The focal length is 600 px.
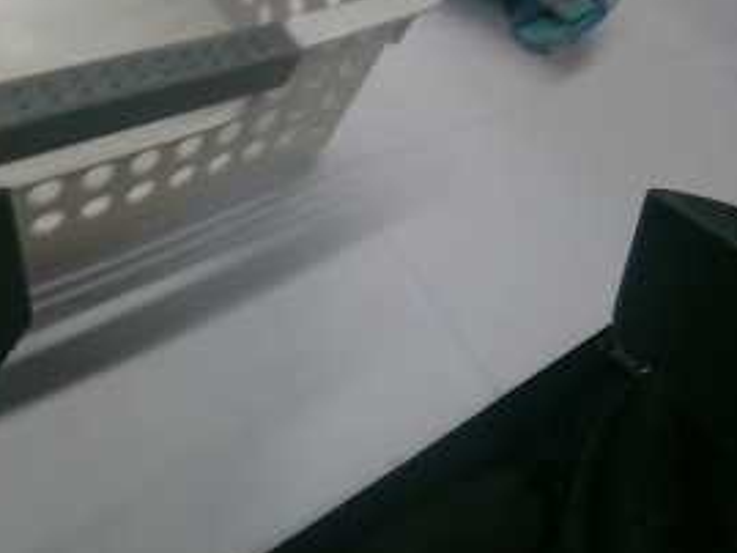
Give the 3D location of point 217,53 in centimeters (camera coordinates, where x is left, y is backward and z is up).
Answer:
(3.5, -13.3, 5.2)

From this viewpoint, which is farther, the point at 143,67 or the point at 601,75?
the point at 601,75

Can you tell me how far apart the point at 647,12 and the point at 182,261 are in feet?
1.223

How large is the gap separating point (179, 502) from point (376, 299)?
97 mm

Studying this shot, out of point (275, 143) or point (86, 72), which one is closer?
point (86, 72)

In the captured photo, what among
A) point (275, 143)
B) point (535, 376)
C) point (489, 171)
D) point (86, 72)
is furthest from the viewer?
point (489, 171)

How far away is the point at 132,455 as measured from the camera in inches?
6.35

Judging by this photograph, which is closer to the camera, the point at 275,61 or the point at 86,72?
the point at 86,72

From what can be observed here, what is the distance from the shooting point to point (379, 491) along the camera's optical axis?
18.8cm

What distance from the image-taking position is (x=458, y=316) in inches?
9.05

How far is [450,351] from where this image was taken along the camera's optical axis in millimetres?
221

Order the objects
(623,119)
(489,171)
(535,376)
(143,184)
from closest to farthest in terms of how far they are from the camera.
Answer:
(143,184) < (535,376) < (489,171) < (623,119)

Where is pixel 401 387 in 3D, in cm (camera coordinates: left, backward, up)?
(-1.0, -20.6, -3.7)

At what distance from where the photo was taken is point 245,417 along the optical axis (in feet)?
0.589

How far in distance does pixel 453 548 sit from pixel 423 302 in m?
0.083

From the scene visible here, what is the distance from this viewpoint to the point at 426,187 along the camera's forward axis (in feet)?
0.844

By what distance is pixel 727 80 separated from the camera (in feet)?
1.331

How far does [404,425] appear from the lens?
199 mm

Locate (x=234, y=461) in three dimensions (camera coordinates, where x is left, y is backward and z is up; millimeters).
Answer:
(40, -172, -54)

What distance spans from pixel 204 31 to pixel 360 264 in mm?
126

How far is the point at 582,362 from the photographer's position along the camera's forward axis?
0.822 feet

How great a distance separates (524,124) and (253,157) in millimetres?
157

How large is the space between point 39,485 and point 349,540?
0.294 feet
